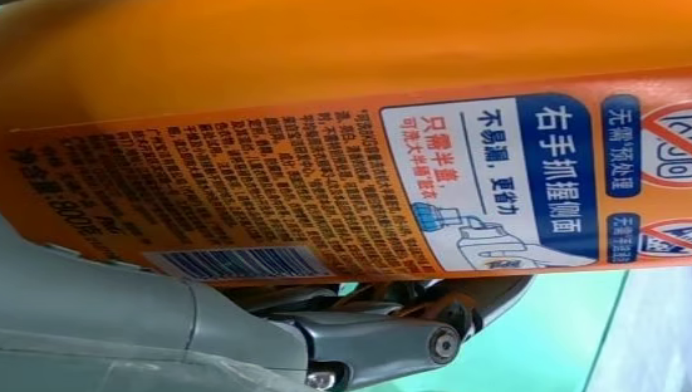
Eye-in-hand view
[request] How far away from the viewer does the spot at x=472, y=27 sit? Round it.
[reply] The camera is 9 cm from the spot at x=472, y=27.
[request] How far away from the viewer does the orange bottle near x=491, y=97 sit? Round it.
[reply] The camera is 9 cm from the orange bottle near x=491, y=97.
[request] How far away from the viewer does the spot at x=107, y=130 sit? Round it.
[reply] The camera is 11 cm from the spot at x=107, y=130.
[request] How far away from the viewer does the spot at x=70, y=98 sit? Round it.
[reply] The camera is 11 cm from the spot at x=70, y=98.
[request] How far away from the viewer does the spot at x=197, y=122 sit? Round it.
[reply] The camera is 10 cm from the spot at x=197, y=122.
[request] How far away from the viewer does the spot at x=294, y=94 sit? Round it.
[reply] The camera is 10 cm from the spot at x=294, y=94.
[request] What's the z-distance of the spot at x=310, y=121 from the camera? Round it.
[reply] The camera is 10 cm from the spot at x=310, y=121.
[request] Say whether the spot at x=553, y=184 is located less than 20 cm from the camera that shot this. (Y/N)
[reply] Y
